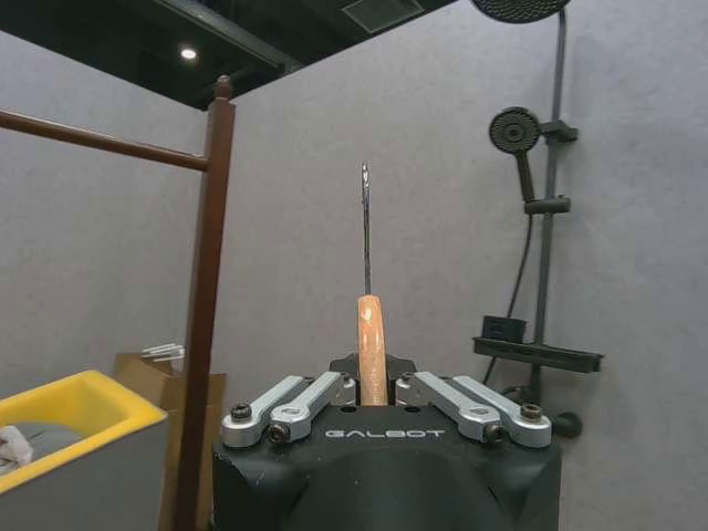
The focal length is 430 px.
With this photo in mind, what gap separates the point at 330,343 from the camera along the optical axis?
4.992 ft

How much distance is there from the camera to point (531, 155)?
115.7 cm

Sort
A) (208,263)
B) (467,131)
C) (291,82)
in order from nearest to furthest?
(208,263), (467,131), (291,82)

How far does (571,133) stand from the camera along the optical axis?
107.1 cm

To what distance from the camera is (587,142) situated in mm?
1075

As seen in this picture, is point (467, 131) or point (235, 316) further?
point (235, 316)

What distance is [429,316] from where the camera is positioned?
129.1cm

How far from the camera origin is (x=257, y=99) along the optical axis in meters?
1.929

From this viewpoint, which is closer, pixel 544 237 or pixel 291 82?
pixel 544 237

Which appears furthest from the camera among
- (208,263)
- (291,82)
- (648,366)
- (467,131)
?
(291,82)

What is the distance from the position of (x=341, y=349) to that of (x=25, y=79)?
180.4cm

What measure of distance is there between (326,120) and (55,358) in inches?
64.31

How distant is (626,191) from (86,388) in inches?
73.18

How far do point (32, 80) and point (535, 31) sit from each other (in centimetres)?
203.0

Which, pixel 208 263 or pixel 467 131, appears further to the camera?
pixel 467 131

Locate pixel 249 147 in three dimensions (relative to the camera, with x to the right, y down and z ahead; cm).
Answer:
(-45.1, -54.3, 194.4)

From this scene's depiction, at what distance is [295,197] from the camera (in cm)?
171.3

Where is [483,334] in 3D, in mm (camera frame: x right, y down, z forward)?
(329, 162, 1070)

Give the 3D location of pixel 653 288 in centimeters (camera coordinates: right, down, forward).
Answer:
(67.4, 4.3, 96.1)

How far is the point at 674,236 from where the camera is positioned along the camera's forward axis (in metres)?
0.948

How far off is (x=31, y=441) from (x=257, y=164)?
128.7 cm

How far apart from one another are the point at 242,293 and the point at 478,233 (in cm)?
103.9

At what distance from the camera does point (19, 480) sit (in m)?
1.120
